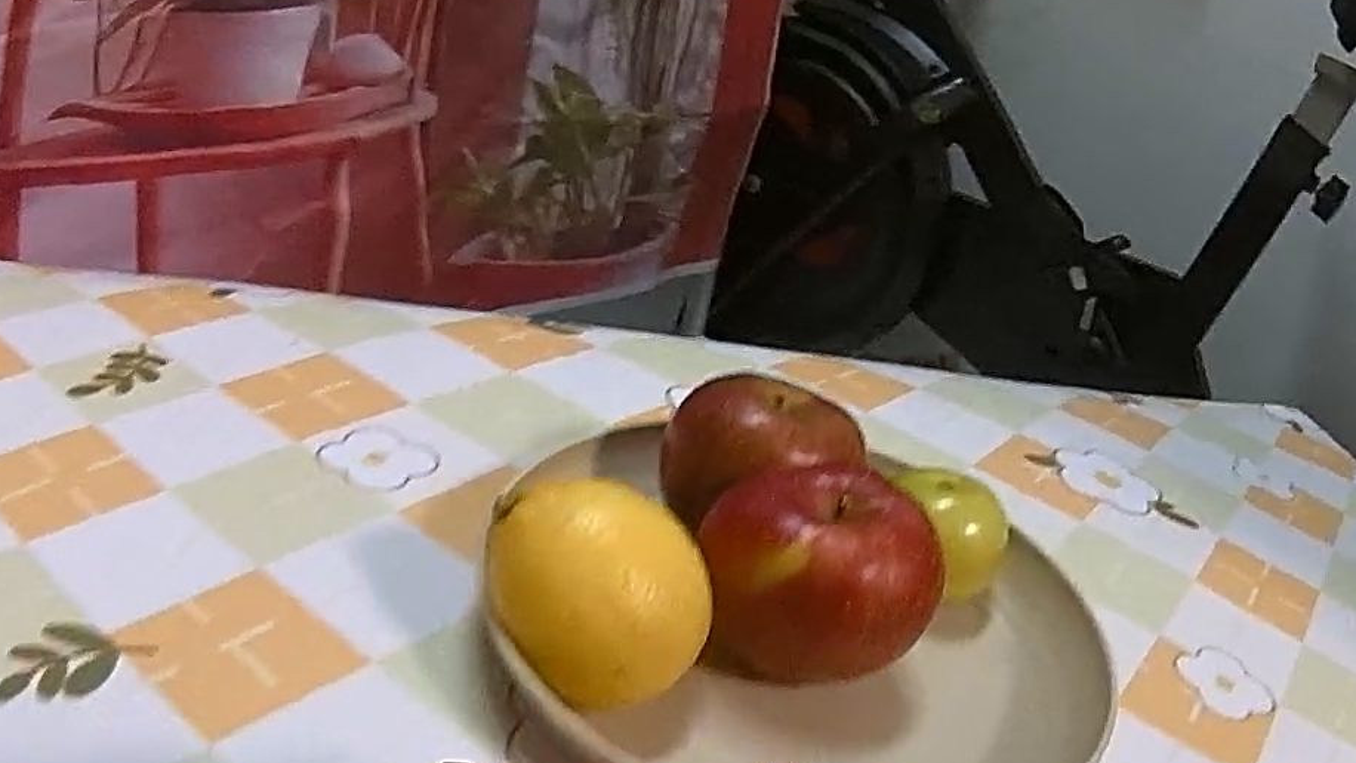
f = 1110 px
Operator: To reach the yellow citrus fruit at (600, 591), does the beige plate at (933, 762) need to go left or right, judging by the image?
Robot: Left.
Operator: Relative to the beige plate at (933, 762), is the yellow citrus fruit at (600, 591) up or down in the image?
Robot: Up.
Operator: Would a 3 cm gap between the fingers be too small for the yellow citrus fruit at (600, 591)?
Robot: Yep.
